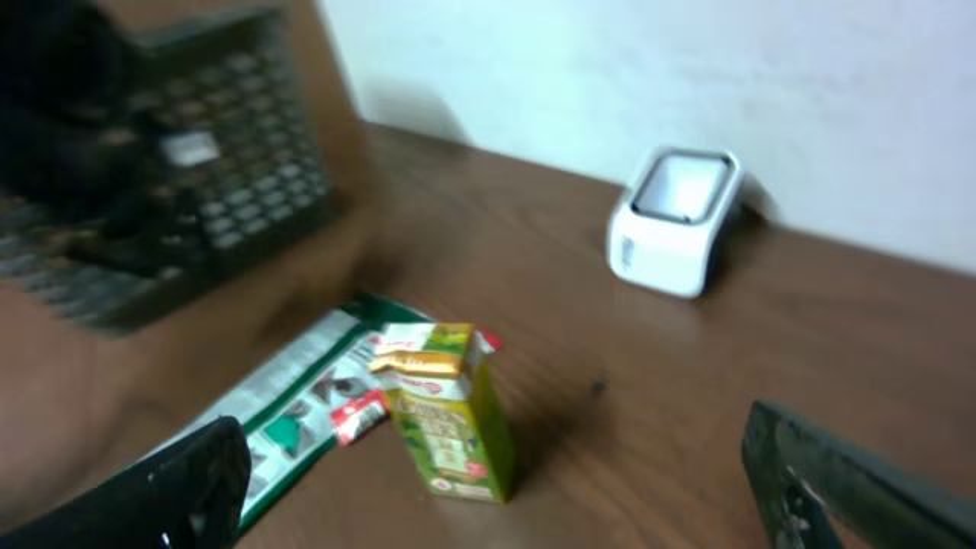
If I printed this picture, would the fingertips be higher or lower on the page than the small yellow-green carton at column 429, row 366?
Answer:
lower
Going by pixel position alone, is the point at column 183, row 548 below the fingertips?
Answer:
yes
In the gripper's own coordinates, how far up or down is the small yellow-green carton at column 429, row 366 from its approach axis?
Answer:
down: 80 millimeters
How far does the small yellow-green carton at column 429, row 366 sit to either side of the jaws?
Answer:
left: 29 millimeters
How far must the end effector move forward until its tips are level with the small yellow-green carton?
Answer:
141 millimeters
